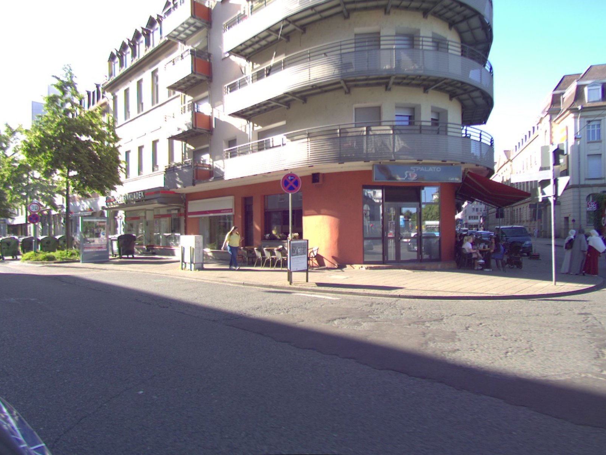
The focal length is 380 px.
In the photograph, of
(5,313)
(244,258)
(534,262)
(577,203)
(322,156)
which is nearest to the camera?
(5,313)

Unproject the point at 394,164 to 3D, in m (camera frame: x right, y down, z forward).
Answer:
(3.21, -2.14, 13.23)

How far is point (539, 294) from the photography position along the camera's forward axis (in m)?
9.44

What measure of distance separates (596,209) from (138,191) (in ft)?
149

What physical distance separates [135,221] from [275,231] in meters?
16.8

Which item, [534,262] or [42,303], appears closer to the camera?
[42,303]

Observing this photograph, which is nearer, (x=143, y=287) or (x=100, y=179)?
(x=143, y=287)

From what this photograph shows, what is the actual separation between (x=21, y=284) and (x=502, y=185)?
18228 millimetres

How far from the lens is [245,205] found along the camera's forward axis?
18.8 m

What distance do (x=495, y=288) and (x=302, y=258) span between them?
17.8 feet

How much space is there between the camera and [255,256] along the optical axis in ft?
53.1

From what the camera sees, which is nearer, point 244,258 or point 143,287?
point 143,287

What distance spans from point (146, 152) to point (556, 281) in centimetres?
2495

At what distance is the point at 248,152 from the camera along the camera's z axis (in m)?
18.2

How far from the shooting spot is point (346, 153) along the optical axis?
13.1 meters

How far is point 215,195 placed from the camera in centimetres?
2046

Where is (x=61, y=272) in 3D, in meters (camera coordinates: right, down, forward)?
(-12.14, 2.21, 19.10)

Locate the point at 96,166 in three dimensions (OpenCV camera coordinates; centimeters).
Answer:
(-1269, -364, 2335)

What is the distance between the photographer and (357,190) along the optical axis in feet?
47.5

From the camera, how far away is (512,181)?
1119 cm

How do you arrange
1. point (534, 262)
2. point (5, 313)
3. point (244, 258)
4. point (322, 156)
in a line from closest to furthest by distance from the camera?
1. point (5, 313)
2. point (322, 156)
3. point (244, 258)
4. point (534, 262)

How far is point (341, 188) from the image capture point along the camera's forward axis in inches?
576

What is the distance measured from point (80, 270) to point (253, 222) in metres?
9.46
